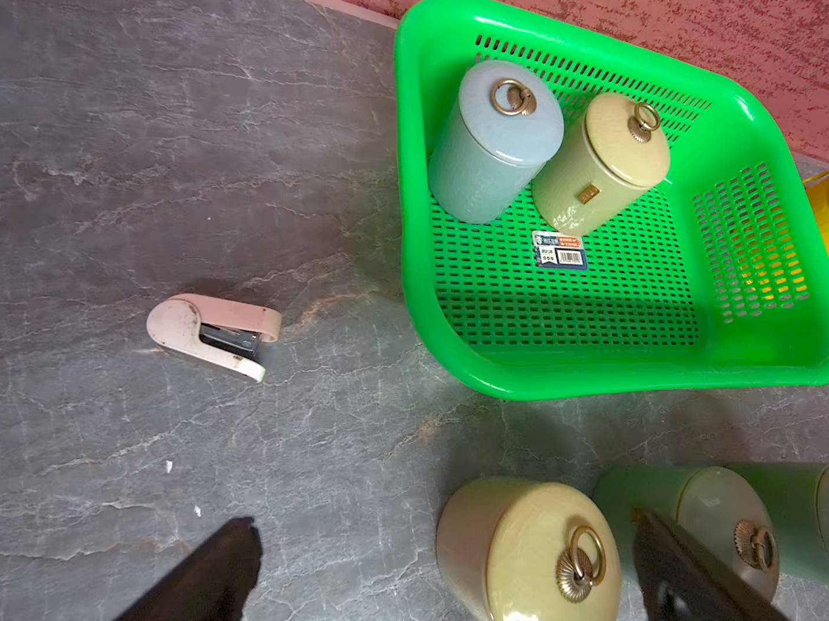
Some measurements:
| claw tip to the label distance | 307 millimeters |
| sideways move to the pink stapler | left by 139 millimeters |
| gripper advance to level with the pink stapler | 141 millimeters |
